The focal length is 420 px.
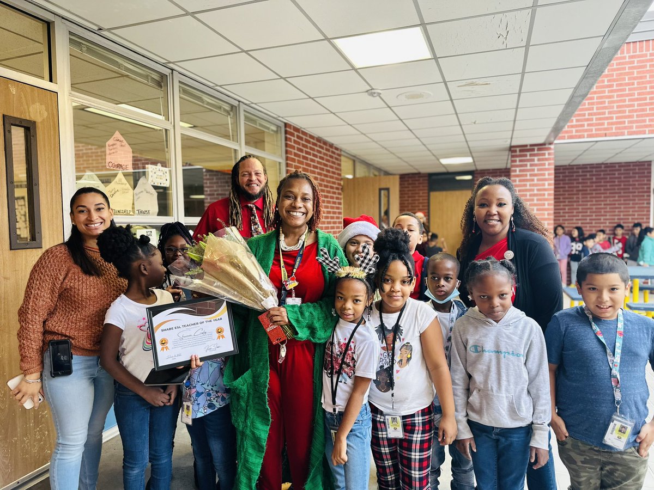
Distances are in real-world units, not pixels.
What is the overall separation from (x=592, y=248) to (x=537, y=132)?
403 cm

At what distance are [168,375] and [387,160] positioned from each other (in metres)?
7.21

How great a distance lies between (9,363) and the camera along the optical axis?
235cm

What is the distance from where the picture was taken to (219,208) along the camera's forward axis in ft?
8.69

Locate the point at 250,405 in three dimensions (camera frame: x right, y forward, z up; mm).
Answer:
(-316, 1731, -666)

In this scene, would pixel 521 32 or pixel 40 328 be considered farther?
pixel 521 32

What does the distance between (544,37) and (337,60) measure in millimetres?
1477

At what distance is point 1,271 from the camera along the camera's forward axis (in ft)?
7.55

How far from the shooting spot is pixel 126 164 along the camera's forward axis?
125 inches

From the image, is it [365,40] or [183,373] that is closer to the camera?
[183,373]

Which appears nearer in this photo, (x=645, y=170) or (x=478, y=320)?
(x=478, y=320)

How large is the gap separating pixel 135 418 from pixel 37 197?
1.52 metres

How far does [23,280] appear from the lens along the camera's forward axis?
2.42m

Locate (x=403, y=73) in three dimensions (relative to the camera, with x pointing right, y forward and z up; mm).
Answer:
(651, 3574, 1473)

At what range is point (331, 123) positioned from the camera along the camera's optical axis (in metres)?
5.23

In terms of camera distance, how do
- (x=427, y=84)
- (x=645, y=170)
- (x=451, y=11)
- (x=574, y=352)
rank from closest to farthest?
(x=574, y=352), (x=451, y=11), (x=427, y=84), (x=645, y=170)

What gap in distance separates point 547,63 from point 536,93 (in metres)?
0.82

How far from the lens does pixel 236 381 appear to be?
5.61 feet

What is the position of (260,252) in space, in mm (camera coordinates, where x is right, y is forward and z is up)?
(-291, 1815, -34)

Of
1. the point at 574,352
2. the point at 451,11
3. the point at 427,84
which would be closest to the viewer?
the point at 574,352

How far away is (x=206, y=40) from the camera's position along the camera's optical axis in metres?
2.89

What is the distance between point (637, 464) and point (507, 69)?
9.91 feet

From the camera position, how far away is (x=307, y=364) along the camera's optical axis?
174 cm
